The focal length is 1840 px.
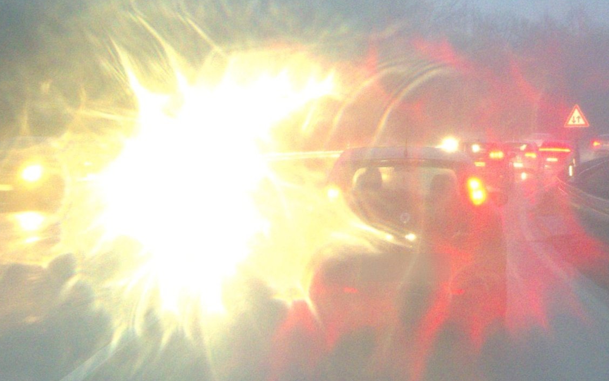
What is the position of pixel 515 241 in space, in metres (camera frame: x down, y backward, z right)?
(0.38, -13.65, 1.56)

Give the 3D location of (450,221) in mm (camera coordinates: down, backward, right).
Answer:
(231, -13655, 1081)

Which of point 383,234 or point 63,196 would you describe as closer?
point 383,234

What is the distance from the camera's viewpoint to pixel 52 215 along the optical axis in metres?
38.6

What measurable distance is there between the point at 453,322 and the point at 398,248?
26.8 inches

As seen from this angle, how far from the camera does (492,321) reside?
13.6 metres

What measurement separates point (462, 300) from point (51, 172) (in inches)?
1012

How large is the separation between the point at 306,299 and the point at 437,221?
1.13m

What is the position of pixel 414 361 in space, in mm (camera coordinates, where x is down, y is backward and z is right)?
(1251, -13605, 809)

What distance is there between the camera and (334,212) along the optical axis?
44.8 ft

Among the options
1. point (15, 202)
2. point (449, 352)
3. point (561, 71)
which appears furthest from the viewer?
point (561, 71)

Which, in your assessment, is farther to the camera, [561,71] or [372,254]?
[561,71]

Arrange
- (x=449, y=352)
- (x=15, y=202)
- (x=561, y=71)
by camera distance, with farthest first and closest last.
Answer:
(x=561, y=71)
(x=15, y=202)
(x=449, y=352)

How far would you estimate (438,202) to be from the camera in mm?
13649

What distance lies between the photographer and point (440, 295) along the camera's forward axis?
1359 centimetres

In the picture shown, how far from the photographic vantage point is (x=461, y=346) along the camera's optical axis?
44.7ft

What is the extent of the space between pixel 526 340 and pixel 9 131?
33418mm

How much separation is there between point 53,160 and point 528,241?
25.8 metres

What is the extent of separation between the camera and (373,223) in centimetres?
1366

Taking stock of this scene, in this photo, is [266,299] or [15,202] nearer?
[266,299]

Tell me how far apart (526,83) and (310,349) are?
1873 inches

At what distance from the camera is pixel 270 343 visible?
13298 mm

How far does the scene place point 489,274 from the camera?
13.7m
